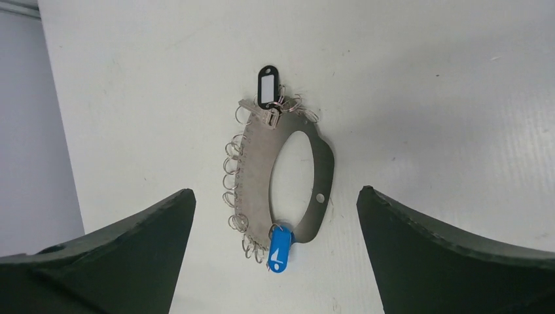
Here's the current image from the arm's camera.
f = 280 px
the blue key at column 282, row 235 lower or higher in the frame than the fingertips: Lower.
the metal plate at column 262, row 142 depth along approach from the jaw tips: 5.3 inches.
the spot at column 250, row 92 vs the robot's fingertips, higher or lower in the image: Higher.
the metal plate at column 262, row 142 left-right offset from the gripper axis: 0.6 inches left.
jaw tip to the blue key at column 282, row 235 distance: 6.6 inches.
